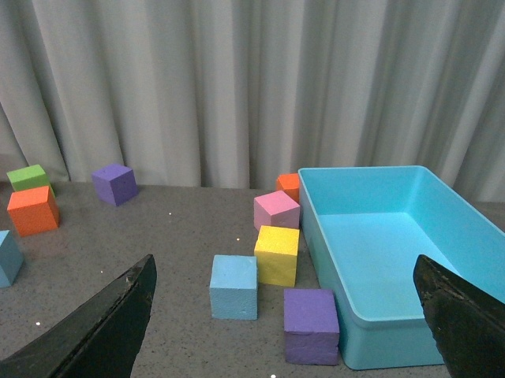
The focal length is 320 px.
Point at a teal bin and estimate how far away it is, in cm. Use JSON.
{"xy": [372, 218], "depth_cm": 61.0}
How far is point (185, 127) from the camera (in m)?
0.646
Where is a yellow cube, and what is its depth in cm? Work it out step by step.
Position in the image: (276, 250)
Endpoints: (273, 284), (278, 227)
Size in the image = √((278 − 273)² + (284 − 227)²) = 57 px
Actual size ≈ 8.4 cm
Distance = focal length × actual size / size in the image = 320 × 8.4 / 57 = 47.2 cm
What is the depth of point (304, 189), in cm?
51.3
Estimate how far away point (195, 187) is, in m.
0.714
